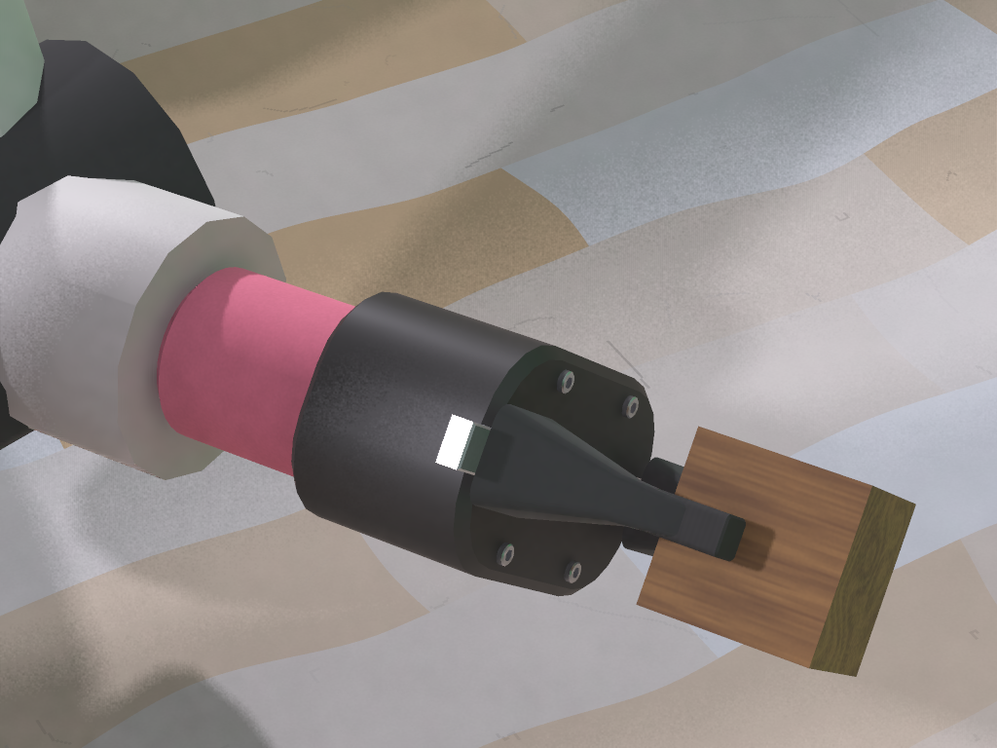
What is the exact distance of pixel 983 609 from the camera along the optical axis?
0.784 metres

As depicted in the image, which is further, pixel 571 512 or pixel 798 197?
pixel 798 197

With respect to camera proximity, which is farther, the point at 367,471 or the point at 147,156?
the point at 147,156

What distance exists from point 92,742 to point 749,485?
21.0 cm

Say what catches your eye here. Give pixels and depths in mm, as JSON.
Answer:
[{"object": "cube", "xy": [784, 556], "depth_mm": 610}]

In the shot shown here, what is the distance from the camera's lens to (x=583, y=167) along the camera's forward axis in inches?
36.31

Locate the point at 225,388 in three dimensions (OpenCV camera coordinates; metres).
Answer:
(-0.061, 0.003, 0.674)

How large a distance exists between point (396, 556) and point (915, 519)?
5.47 inches

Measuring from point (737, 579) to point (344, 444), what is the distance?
3.45 inches

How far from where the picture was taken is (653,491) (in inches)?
23.96

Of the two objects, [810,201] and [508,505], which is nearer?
[508,505]

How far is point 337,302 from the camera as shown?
683mm

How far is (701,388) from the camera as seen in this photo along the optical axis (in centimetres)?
84.7

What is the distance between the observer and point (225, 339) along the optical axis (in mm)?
676

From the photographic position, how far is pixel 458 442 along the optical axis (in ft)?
1.972

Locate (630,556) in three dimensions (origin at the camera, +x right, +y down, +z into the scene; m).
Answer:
(0.035, 0.048, 0.796)

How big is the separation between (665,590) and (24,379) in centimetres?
16.6

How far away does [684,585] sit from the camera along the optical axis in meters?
0.617
